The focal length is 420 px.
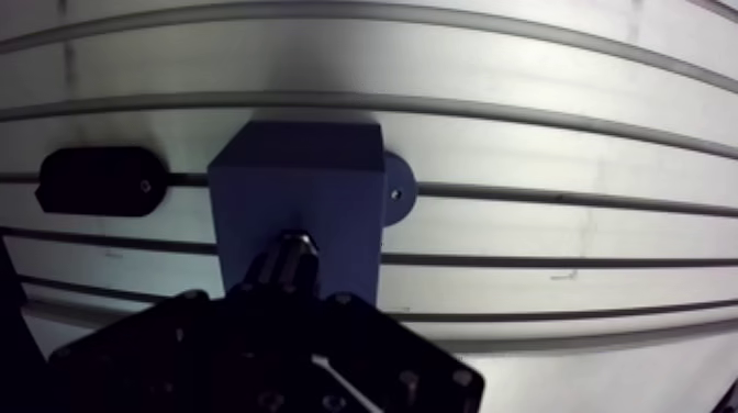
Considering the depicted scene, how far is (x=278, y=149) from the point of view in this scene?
0.185 m

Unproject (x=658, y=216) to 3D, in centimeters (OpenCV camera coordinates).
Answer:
(21.6, -0.1, 25.5)

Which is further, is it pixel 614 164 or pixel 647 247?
pixel 647 247

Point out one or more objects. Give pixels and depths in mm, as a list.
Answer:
- bolt (299, 238): 176 mm

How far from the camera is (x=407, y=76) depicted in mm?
215

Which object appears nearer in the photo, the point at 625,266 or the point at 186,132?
the point at 186,132

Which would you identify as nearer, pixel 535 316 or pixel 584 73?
pixel 584 73

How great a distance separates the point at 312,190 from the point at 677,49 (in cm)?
24.1

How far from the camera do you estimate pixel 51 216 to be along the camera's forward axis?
25.5 centimetres

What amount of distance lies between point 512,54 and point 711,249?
25.2 centimetres

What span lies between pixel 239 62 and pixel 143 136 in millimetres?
79

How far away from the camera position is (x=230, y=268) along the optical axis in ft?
0.612

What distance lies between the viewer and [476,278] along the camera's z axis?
0.910ft

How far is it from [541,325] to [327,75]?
0.241 metres

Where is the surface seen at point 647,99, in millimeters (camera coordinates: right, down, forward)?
(178, -75, 214)

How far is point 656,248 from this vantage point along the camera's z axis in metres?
0.267

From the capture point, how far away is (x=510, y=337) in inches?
12.07

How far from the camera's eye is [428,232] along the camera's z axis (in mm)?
261
